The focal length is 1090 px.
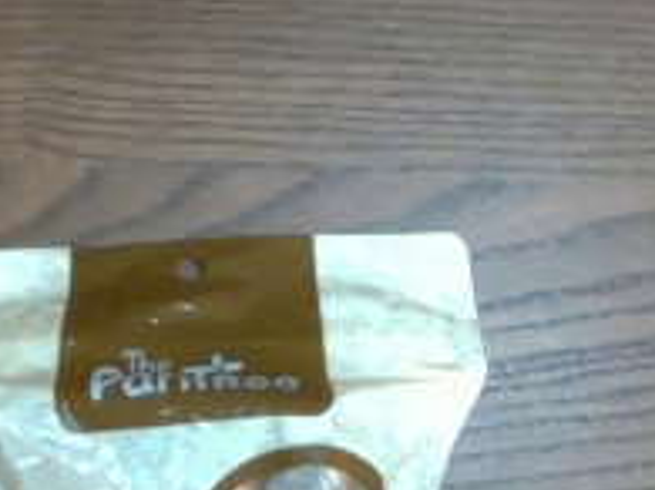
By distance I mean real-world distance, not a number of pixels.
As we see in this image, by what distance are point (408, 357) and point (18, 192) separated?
0.394 ft

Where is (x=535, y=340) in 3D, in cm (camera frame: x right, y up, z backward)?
(6.0, -2.8, -31.7)

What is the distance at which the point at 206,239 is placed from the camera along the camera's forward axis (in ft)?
1.028

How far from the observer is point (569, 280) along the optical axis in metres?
0.322

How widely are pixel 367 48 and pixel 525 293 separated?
8.7 cm

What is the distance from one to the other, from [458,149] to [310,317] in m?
0.071

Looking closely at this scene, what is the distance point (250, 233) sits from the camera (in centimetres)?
31.5

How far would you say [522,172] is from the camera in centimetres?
32.8

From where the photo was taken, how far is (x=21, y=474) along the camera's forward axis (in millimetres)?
266

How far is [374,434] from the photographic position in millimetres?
276

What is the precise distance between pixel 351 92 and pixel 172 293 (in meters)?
0.082

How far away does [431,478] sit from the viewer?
0.958 feet

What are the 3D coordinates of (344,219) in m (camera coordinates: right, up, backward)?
(0.005, 0.007, -0.319)

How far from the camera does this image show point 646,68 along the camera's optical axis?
33.9 centimetres

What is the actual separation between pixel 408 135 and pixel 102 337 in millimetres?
109

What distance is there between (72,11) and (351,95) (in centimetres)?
8.6

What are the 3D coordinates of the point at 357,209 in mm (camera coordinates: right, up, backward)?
(9, 10, -320)

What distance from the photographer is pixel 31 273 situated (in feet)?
0.994
